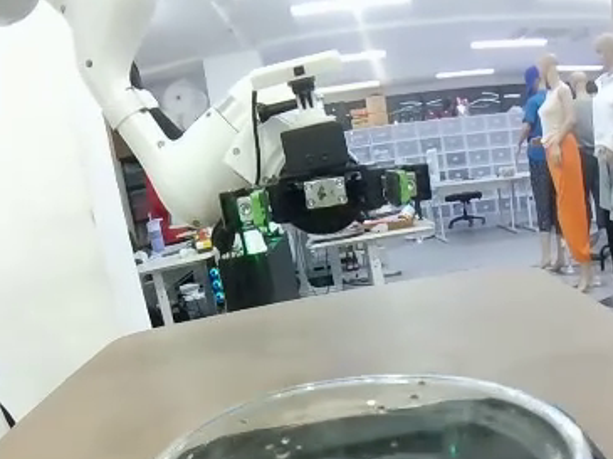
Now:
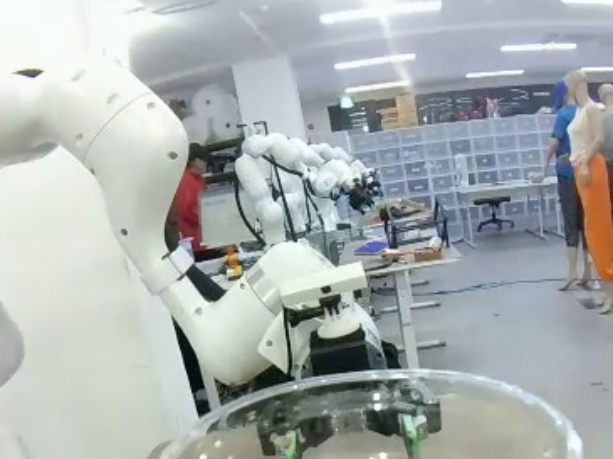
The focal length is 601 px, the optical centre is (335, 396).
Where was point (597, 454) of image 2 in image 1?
[580, 417]
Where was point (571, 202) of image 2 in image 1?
[543, 187]
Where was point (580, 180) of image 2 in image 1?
[552, 161]
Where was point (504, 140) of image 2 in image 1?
[475, 138]
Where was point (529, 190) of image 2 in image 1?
[500, 185]
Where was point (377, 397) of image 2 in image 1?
moved
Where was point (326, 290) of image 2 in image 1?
[300, 75]
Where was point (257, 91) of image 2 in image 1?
[229, 86]
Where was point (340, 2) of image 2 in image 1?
out of view
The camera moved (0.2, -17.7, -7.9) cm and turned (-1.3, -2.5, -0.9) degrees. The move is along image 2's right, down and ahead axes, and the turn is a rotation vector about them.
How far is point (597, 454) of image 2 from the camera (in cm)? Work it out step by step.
Same point in image 1: (580, 417)
Lens distortion: too large to triangulate
Depth ≈ 213.8 cm
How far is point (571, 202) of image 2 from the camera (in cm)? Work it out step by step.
Same point in image 1: (543, 187)
Lens distortion: too large to triangulate
Depth ≈ 405.7 cm
